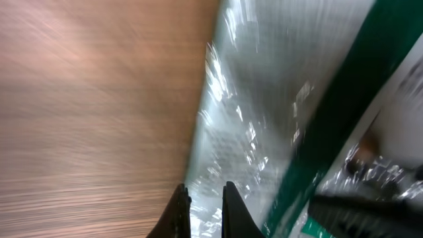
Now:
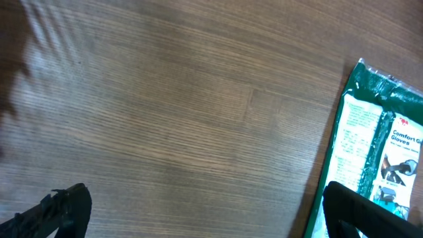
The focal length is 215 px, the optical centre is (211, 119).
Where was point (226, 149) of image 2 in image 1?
[91, 9]
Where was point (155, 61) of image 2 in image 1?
out of view
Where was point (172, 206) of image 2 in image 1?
[18, 159]
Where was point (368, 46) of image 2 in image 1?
out of view
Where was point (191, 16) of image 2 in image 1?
out of view
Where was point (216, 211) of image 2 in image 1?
[120, 151]
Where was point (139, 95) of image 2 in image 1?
out of view
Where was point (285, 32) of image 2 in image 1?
out of view
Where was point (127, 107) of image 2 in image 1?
out of view
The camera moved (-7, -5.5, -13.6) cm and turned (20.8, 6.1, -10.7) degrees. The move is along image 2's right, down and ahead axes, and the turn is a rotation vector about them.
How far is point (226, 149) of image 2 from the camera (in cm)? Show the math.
Match in image 1: (91, 9)
Lens distortion: small
With the camera's turn undone = (91, 9) rotated by (-20.8, -6.1, 10.7) degrees = (91, 71)
Disparity in x = 91 - 226 = -135 px
Pixels from centre = 91 - 211 = -120 px
Depth = (focal length * move right - pixels from centre * move ahead) / disparity = (215 * (-7) - (-120) * (-13.6)) / (-135) = (-1505 - 1632) / (-135) = -3137 / (-135) = 23.2 cm
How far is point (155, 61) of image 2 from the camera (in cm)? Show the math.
Match in image 1: out of view, so can't triangulate
Estimated depth ~ 21.3 cm
